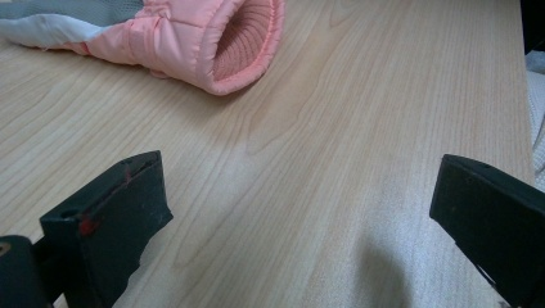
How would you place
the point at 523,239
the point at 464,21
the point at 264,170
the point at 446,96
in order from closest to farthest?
the point at 523,239 → the point at 264,170 → the point at 446,96 → the point at 464,21

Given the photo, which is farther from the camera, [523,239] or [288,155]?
[288,155]

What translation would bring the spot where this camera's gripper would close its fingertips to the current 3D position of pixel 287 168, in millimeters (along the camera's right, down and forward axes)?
(-3, -1, 19)

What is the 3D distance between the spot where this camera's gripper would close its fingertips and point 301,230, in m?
0.024

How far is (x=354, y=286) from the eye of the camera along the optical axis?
10.2 cm

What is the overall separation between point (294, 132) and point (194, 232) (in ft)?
0.227

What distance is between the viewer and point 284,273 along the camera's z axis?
0.105 metres

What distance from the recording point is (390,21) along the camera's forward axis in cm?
21.1

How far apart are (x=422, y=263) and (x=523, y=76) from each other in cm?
14.9

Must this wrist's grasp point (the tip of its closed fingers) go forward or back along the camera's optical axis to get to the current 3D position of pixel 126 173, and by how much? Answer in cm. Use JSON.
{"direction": "back", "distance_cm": 4.2}

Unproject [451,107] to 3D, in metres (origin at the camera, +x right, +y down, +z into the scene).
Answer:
(0.101, -0.027, 0.157)

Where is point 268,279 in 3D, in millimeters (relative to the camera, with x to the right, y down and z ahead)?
(-2, 47, 104)

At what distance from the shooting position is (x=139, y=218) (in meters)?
0.075

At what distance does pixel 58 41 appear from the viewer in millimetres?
177

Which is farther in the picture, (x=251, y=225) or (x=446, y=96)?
(x=446, y=96)

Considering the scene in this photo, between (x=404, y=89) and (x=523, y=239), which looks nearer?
(x=523, y=239)

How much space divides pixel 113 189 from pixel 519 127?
7.47 inches

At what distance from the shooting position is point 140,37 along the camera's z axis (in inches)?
5.77

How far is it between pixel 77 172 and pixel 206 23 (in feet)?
0.306

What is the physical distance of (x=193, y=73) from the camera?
139 mm

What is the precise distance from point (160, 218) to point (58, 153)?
0.092 meters

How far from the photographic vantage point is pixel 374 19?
0.212 m

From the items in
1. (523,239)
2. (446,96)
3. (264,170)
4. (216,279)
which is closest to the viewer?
(523,239)

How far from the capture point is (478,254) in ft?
0.240

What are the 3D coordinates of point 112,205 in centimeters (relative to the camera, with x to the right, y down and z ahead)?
(-3.7, 1.2, 6.4)

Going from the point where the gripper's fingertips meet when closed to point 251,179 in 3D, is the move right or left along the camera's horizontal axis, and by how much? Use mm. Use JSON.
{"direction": "left", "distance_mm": 19}

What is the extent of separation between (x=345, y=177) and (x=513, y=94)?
0.400 feet
